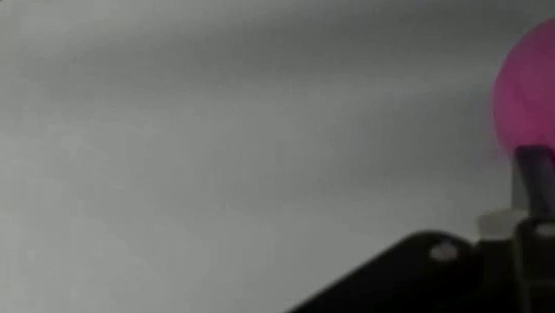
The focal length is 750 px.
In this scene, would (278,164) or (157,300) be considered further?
(157,300)

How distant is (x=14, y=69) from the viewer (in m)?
0.296

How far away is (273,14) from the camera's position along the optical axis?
28.4 centimetres

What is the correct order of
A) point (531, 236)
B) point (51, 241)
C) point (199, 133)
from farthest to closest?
point (51, 241), point (199, 133), point (531, 236)

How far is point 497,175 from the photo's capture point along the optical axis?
12.31 inches

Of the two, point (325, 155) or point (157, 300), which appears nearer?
point (325, 155)

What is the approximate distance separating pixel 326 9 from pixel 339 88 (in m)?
0.032

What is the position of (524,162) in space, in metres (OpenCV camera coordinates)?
(0.051, 0.001, 0.152)

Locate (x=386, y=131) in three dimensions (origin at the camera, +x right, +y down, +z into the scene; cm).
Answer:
(4.4, -1.0, 30.4)

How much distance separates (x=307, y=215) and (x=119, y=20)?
0.355ft

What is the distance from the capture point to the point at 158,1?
0.283m

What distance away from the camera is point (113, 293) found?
1.117 feet

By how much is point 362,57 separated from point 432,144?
0.159 ft

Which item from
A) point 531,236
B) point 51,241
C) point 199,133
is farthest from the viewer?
point 51,241

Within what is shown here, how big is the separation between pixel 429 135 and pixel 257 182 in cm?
7.3

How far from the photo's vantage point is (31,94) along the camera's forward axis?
0.300 m

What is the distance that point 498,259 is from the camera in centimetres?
12.4

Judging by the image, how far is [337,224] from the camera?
0.324 m

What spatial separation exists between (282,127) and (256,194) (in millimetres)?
32

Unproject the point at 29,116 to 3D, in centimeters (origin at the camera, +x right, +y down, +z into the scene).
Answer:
(-9.1, -1.6, 30.4)

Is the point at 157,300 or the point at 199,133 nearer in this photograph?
the point at 199,133

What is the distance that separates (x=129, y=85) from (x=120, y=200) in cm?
5.0

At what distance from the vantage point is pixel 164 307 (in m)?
0.344
